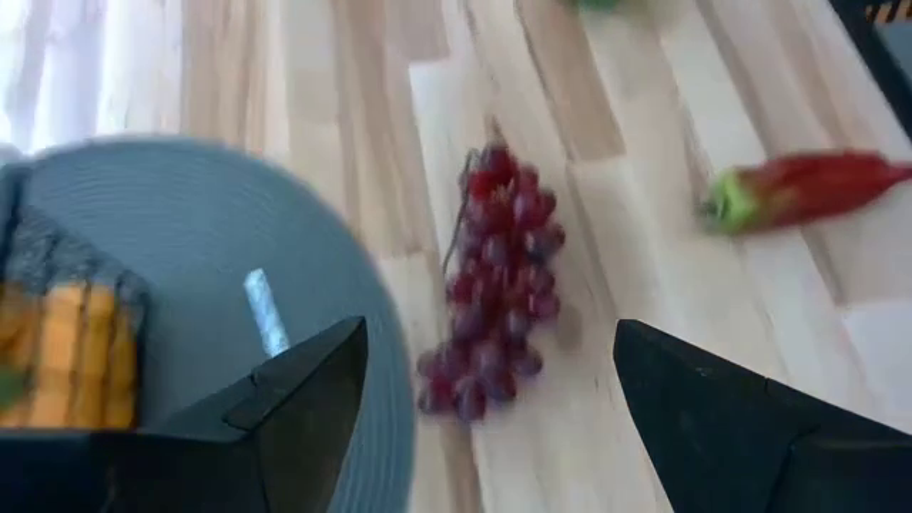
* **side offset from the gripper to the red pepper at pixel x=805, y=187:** 0.184 meters right
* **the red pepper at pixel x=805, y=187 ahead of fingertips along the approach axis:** 0.160 meters
